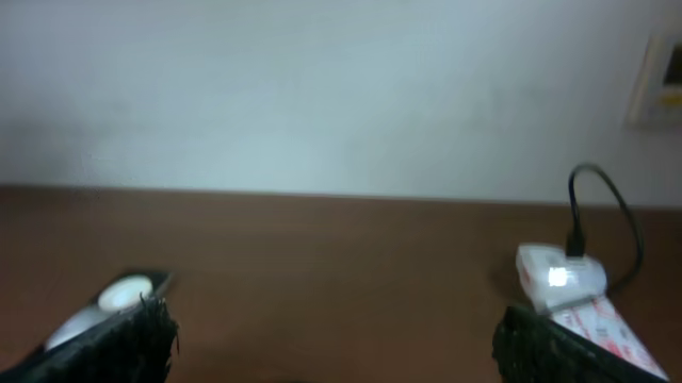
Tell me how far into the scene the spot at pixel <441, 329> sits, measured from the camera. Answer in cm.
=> 34.6
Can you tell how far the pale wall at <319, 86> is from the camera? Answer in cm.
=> 58.7
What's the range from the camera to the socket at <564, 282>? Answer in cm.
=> 32.7
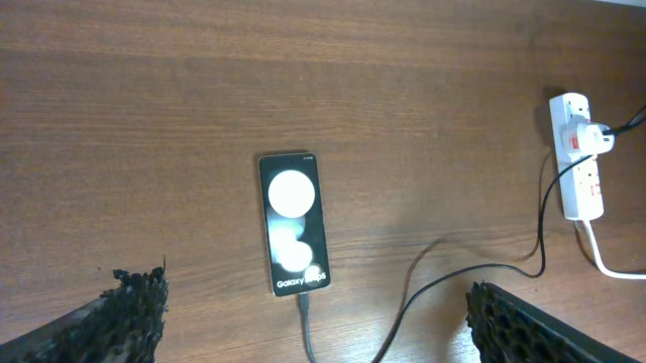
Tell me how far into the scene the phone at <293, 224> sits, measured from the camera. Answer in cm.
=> 39.4
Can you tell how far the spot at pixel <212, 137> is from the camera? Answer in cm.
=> 38.2
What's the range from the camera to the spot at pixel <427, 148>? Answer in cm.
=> 46.9
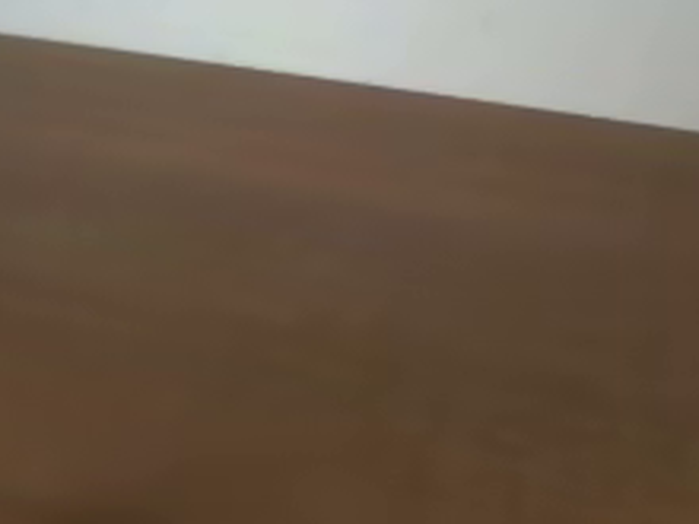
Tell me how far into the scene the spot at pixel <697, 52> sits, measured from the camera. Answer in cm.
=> 58.3
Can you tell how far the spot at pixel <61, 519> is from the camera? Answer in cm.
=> 34.0
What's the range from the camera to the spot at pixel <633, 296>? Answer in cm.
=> 45.5
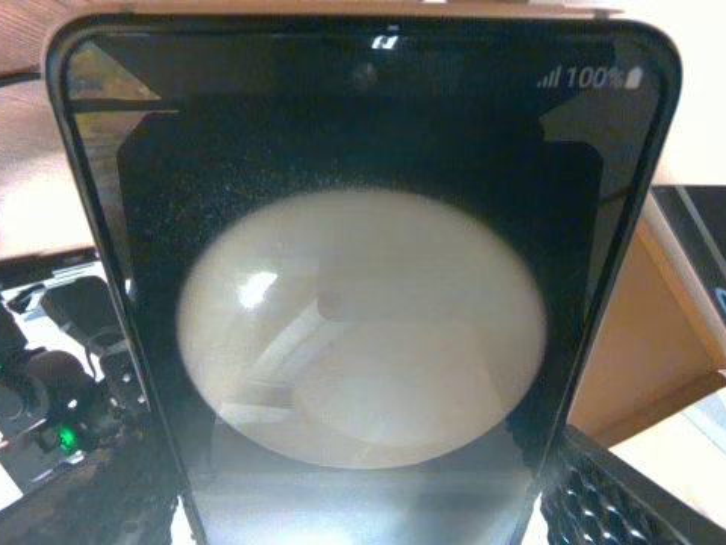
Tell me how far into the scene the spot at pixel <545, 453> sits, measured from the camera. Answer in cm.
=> 8.8
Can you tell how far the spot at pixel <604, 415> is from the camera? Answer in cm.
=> 96.8
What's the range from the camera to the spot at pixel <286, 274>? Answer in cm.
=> 6.9
